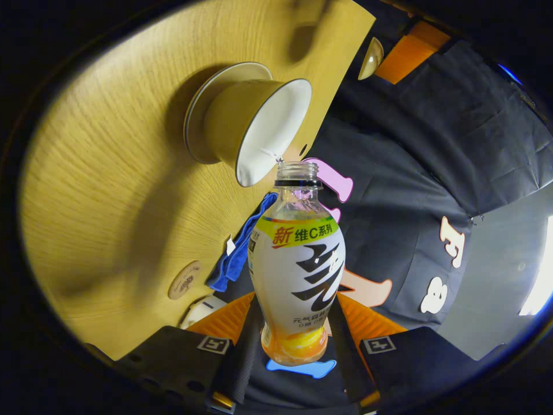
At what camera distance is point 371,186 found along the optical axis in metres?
0.775

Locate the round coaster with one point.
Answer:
(185, 280)

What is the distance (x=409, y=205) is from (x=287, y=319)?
912mm

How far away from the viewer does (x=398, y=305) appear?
2.079 feet

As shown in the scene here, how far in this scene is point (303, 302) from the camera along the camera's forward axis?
0.086 metres

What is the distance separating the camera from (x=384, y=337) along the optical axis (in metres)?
0.056

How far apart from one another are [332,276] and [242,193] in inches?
12.65

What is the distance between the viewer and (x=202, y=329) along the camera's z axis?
0.251 feet

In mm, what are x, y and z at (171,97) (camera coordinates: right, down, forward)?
(-82, -93, 97)

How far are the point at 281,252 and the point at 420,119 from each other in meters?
1.161

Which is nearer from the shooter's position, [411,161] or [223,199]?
[223,199]

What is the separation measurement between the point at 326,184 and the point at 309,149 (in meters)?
0.213

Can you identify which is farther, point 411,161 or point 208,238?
point 411,161

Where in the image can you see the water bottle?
(296, 259)

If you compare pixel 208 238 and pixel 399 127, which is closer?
pixel 208 238

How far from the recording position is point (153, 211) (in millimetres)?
159

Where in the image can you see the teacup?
(256, 135)

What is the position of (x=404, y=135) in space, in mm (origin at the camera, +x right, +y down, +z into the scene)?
(695, -470, 768)

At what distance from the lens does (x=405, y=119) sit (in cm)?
72.5

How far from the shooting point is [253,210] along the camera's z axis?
0.535 m
